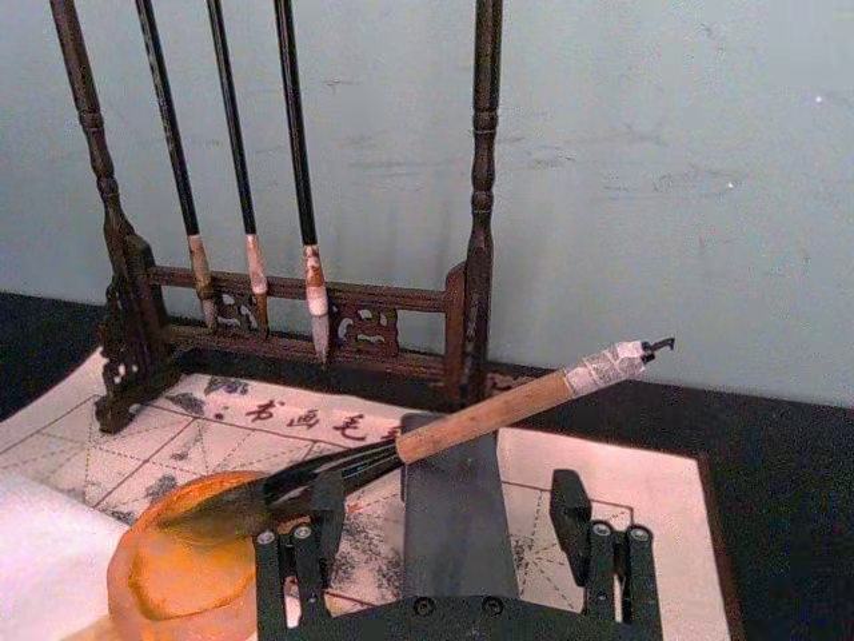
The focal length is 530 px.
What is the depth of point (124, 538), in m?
0.268
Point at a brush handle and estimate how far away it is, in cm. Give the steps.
Pixel: (618, 363)
Edges: (397, 448), (646, 352)
Span in the image = √((646 − 397)² + (448 − 352)²) = 267 px
Actual span ≈ 11.5 cm
Distance from the camera = focal length × actual span / span in the image = 530 × 11.5 / 267 = 22.8 cm
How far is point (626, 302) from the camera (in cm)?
40.0
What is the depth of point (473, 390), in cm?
31.9
